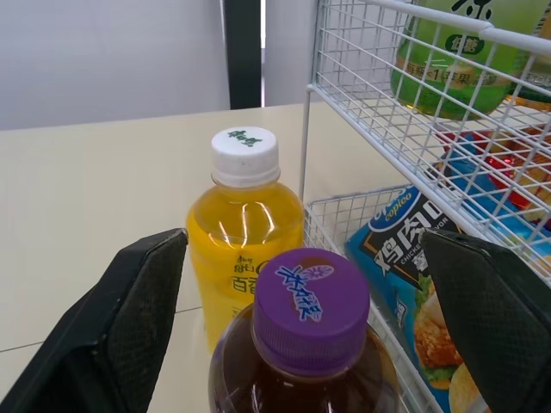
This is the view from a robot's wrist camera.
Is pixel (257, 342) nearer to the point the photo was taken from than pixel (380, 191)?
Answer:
Yes.
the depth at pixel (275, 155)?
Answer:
14.3 cm.
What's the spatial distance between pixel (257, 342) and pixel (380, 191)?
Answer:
23.6 cm.
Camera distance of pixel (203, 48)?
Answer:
64.0 cm.
